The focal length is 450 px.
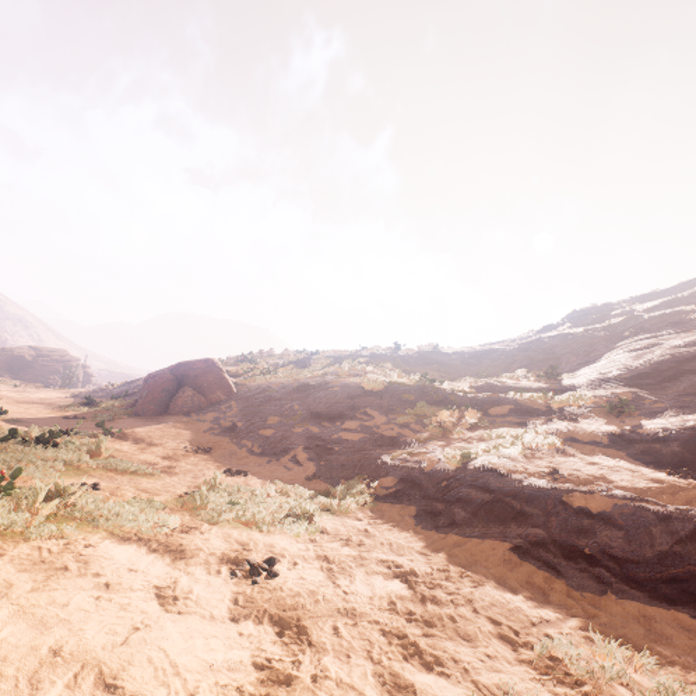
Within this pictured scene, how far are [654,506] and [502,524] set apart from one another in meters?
1.99

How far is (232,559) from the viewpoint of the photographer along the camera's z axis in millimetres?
4804

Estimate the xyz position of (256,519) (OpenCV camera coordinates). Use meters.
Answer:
(-1.29, 2.44, 6.46)

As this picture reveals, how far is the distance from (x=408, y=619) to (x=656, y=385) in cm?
1217

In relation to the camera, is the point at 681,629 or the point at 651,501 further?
the point at 651,501

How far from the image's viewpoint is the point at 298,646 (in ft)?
10.6

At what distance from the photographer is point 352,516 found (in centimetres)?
740

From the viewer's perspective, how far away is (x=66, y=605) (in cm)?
324

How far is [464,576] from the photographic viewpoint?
518 cm

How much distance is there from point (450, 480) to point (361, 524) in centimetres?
196

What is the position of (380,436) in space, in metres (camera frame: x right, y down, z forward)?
(0.87, 2.32, 11.65)

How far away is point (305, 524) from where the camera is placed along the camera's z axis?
247 inches

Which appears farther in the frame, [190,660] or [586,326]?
[586,326]

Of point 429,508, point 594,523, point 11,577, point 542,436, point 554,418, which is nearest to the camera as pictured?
point 11,577

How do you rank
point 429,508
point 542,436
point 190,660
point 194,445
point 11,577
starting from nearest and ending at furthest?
point 190,660 → point 11,577 → point 429,508 → point 542,436 → point 194,445

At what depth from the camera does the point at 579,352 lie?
22548 millimetres

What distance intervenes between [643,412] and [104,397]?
23337 millimetres

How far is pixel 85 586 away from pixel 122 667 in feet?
3.92

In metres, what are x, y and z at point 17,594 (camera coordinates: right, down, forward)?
(-2.32, 1.74, 3.25)

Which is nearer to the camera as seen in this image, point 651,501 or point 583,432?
point 651,501

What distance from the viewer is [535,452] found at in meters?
8.94

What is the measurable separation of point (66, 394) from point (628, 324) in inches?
1419

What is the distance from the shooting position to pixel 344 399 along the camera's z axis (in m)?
15.4
